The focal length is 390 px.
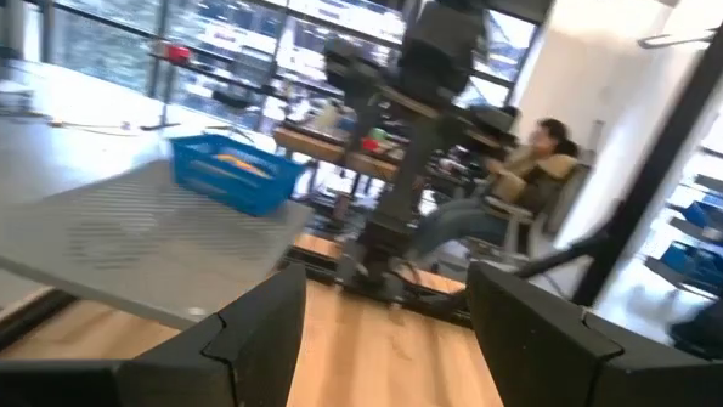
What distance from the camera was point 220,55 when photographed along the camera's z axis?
427.3cm

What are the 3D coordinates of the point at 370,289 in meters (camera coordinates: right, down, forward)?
(0.015, 0.153, 0.693)

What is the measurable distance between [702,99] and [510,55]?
13.297 feet

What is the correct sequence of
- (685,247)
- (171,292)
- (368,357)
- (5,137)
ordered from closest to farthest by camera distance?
(171,292), (368,357), (5,137), (685,247)

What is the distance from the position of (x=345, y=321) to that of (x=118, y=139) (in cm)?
391.2

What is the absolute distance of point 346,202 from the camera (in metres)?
2.932

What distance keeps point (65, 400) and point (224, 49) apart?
4.804m

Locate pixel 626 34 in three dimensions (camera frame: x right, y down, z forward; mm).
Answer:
(2551, -1626, 3821)

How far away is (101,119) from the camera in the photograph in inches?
151.13

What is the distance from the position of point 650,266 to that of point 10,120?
233.76 inches

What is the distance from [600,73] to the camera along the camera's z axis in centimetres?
392.2

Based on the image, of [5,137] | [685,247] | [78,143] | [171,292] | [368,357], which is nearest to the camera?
[171,292]

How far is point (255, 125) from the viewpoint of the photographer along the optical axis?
14.026 feet

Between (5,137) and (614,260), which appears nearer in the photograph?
(614,260)

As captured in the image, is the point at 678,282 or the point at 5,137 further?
the point at 678,282

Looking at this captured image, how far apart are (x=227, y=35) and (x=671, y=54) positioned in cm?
434.7

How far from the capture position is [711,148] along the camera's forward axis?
3518mm

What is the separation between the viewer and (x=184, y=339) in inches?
2.46

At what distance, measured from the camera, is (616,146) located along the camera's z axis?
3.917 metres

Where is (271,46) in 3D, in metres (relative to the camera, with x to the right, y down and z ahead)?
(-0.968, -1.681, 4.233)

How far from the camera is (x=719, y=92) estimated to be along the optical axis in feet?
1.870

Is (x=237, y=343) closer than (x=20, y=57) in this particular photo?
Yes

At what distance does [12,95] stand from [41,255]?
4.538 meters
